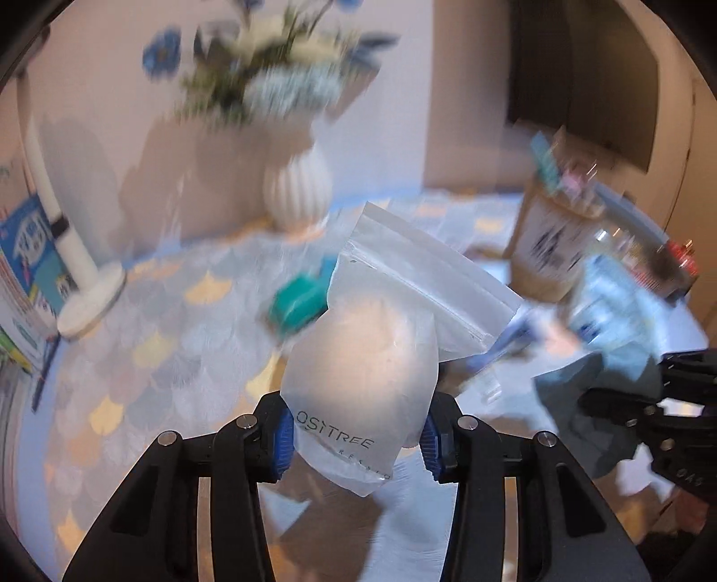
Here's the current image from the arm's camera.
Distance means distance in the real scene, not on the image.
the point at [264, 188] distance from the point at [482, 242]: 28.9 centimetres
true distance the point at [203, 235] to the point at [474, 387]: 42.8 centimetres
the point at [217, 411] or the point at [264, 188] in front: the point at [217, 411]
